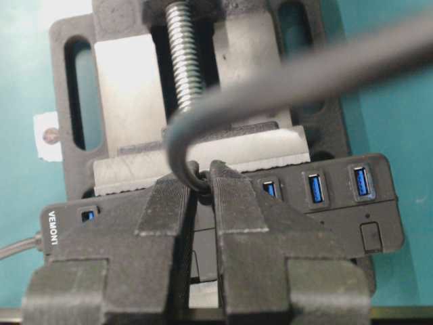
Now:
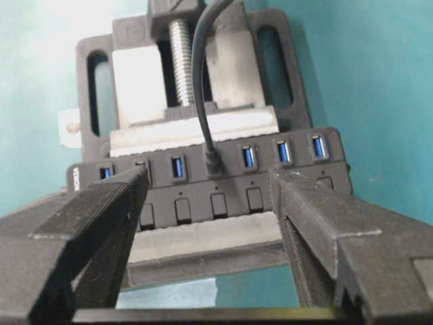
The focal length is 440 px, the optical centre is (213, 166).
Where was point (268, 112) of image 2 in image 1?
[296, 134]
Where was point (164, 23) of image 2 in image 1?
[158, 6]
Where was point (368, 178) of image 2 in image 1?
[414, 198]
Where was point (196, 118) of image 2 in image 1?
[203, 142]
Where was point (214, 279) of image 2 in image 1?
hidden
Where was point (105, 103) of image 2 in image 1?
[89, 104]
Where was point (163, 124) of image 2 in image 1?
[160, 150]
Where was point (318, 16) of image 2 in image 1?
out of view
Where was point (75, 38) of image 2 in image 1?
[48, 20]
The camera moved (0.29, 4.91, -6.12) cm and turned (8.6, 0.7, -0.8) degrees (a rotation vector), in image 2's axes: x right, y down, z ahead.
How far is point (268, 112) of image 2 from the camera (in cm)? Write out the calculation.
Same point in image 1: (296, 134)
Lens distortion: small
Without the rotation = (296, 134) rotated by (-8.6, -0.7, 0.8) degrees = (290, 201)
Disparity in y = 201 - 112 = 89 px
Pixels from centre = 201 - 166 = 35 px
Depth = (focal length * move down - pixels from centre * move ahead) / disparity = (440 * 4.91 - 35 * (-6.12)) / 89 = (2160.4 - (-214.2)) / 89 = 2374.6 / 89 = 26.7 cm
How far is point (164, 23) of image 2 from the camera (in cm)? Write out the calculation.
Same point in image 1: (158, 6)
Lens distortion: small
Without the rotation = (158, 6) rotated by (-8.6, -0.7, 0.8) degrees = (157, 76)
Disparity in y = 76 - 23 = 53 px
Pixels from centre = 76 - 166 = -90 px
Depth = (focal length * move down - pixels from centre * move ahead) / disparity = (440 * 4.91 - (-90) * (-6.12)) / 53 = (2160.4 - 550.8) / 53 = 1609.6 / 53 = 30.4 cm
